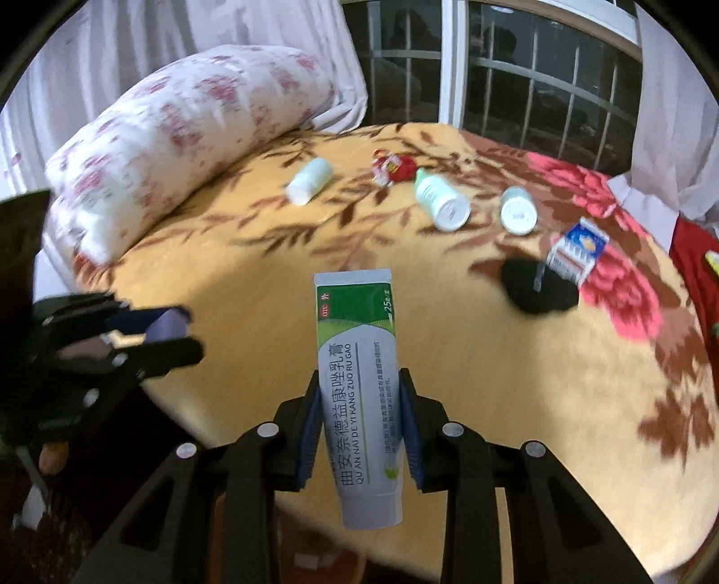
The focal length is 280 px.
Of the cream tube near (x=360, y=395) and pixel (x=546, y=316), which one is farther from the camera? Pixel (x=546, y=316)
Need depth of pixel (x=513, y=419) from the camera. 154 mm
I'd like the distance from the camera to pixel (x=556, y=237). 295 mm
From where the camera is, is pixel (x=352, y=137) the more distant one compared to pixel (x=403, y=197)? (Y/N) Y
At what distance from the camera does pixel (x=561, y=221) appear? 323 mm
Determine whether pixel (x=396, y=301) is located at a distance greater than 500 mm from the camera. (Y/N) N
what's the real distance pixel (x=556, y=237) to pixel (x=561, y=221) 61 mm
